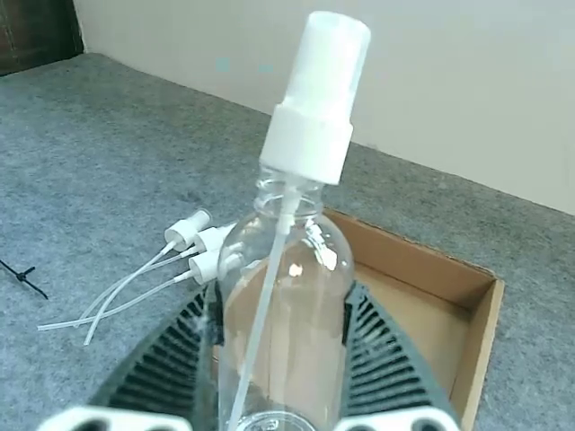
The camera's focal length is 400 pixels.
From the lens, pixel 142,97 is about 56.7 cm away.
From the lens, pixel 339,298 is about 11.2 cm away.
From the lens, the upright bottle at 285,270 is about 10.7 cm away.
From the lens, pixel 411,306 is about 31.0 cm away.
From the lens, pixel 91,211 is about 37.6 cm away.
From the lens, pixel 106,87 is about 58.4 cm away.
